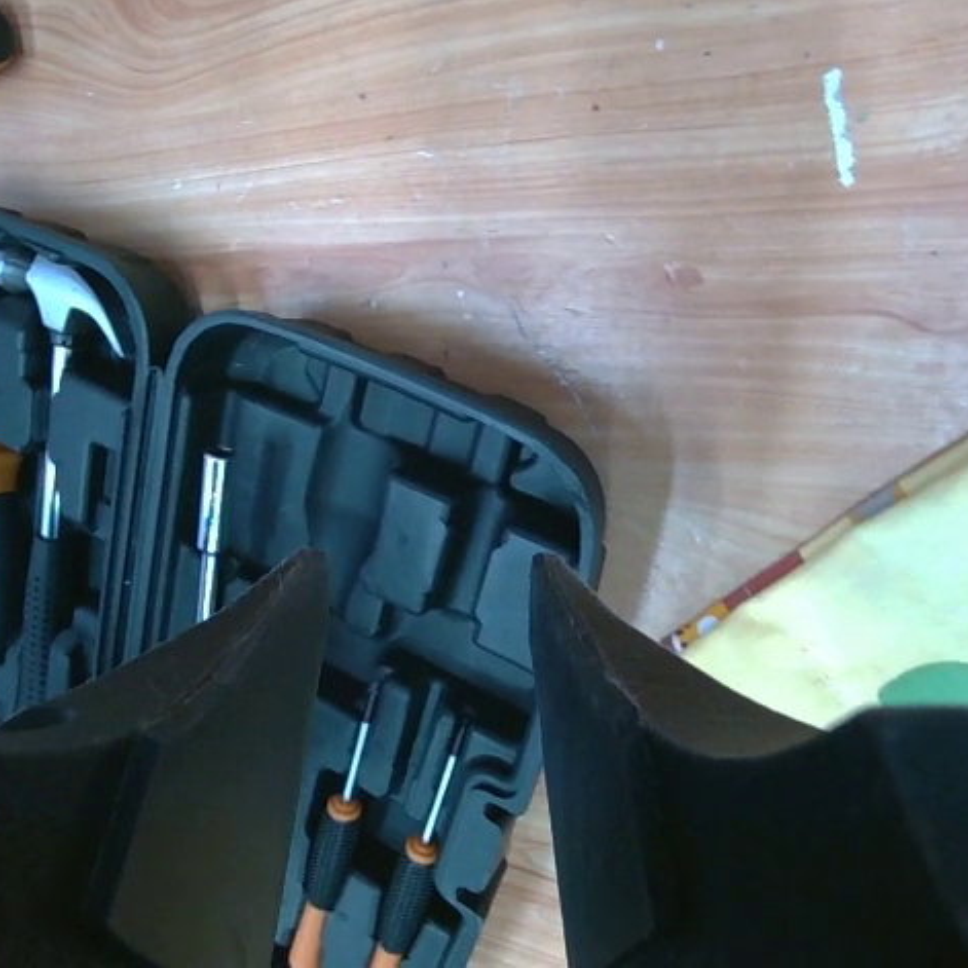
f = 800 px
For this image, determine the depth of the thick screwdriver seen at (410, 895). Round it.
10 inches

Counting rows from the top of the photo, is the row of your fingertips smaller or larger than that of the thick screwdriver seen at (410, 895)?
smaller

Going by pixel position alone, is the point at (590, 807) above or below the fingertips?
below

